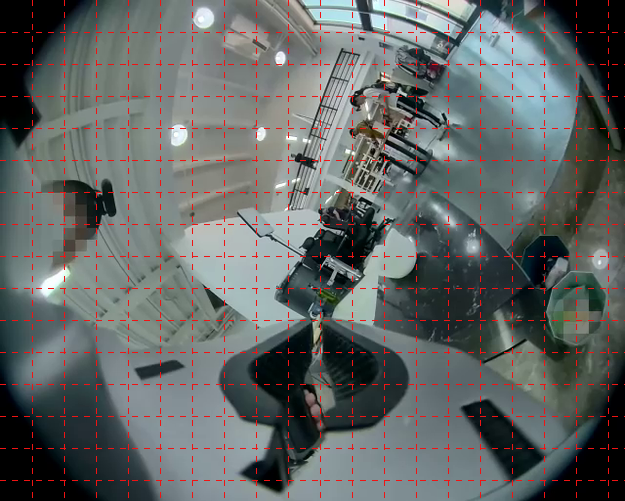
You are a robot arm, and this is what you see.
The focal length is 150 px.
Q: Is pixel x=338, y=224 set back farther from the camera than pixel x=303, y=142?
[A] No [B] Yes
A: A
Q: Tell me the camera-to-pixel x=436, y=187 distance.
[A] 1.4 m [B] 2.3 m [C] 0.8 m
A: A
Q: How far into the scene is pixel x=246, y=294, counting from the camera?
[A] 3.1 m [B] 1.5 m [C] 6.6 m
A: B
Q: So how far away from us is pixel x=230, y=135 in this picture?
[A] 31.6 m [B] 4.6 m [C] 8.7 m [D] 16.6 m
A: B
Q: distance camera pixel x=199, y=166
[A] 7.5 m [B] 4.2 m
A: B
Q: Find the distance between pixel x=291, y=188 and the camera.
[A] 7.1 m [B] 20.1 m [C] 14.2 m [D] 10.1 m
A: A
